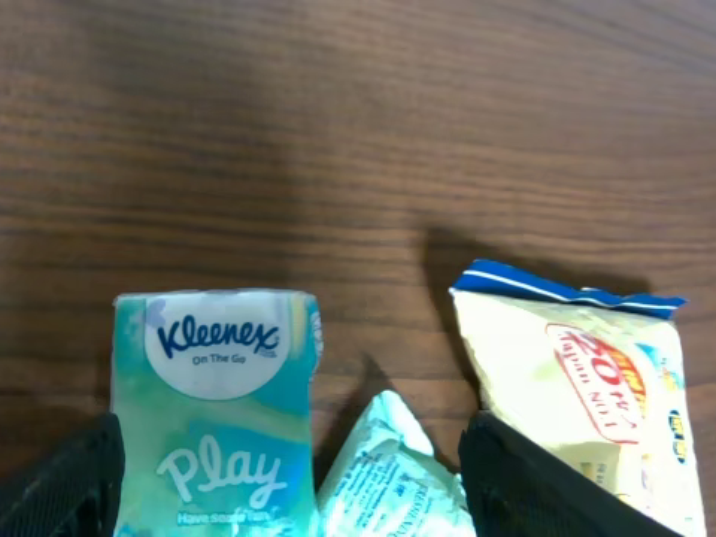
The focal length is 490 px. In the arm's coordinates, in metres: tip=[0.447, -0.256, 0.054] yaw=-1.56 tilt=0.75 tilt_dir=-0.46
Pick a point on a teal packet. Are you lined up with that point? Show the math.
Teal packet: at (217, 349)
Where the gripper would land if lowered straight down: (248, 427)
Gap right in the image ≈ -0.008 m
Gap up in the image ≈ 0.018 m
Image right, in the arm's axes = (cos(yaw), sin(yaw)) = (cos(-1.56), sin(-1.56)) = (0.011, -1.000)
Image up, in the arm's axes = (-sin(yaw), cos(yaw)) = (1.000, 0.011)
Move = gap right * image right + gap up * image up = -0.008 * (0.011, -1.000) + 0.018 * (1.000, 0.011) = (0.018, 0.008) m
Target = tip + move = (0.447, -0.256) + (0.018, 0.008) = (0.465, -0.248) m
Distance to move = sqrt(0.018^2 + 0.008^2) = 0.01970 m
Lined up (within 0.02 m)? 0.01970 < 0.02, so yes
